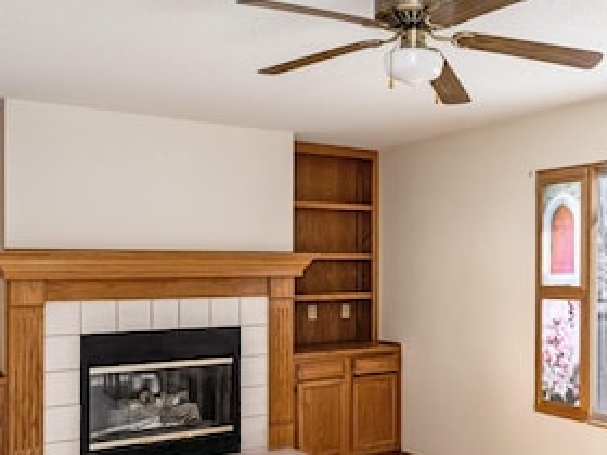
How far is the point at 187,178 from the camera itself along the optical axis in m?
5.11

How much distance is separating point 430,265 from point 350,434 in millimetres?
1462

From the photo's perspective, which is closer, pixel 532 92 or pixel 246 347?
pixel 532 92

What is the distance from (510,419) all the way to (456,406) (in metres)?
0.57

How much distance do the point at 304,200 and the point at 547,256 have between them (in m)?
2.28

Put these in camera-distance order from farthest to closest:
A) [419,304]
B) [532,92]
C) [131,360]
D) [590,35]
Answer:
[419,304], [131,360], [532,92], [590,35]

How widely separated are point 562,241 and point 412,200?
1597 millimetres

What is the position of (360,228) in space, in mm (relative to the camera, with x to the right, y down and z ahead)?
(514, 22, 6265)

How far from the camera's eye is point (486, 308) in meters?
4.87

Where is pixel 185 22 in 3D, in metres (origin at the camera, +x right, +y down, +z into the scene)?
(-0.45, -0.81, 3.14)

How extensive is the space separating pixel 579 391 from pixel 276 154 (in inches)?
107

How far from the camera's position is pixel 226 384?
5022mm

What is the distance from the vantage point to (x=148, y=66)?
12.5ft

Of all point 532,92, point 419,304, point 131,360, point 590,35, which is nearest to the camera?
point 590,35

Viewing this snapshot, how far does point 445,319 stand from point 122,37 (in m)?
3.01

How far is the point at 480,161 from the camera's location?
5.02 m

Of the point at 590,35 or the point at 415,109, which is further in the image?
the point at 415,109

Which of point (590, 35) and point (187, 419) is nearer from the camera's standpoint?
point (590, 35)

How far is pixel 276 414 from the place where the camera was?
16.9ft

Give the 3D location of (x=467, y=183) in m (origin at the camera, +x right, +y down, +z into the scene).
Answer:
(1.18, -0.31, 5.13)

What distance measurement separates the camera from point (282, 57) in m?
3.57

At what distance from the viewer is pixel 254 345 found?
5.15m

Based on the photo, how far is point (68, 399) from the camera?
4.54m
